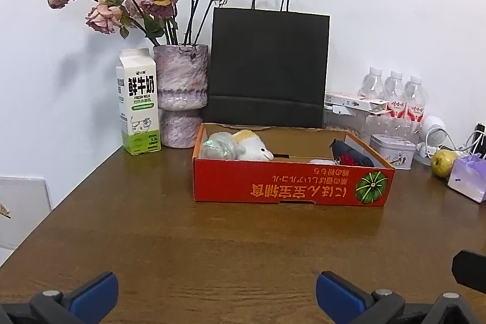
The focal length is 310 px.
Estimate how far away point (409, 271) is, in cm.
33.2
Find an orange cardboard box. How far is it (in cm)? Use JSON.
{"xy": [292, 186], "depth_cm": 46.7}
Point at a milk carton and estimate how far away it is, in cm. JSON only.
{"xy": [138, 107], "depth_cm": 63.9}
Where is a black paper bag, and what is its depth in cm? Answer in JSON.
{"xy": [269, 66], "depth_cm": 61.9}
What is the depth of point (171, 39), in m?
0.613
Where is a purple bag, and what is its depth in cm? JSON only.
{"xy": [473, 176], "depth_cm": 50.6}
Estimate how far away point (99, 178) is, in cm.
56.3
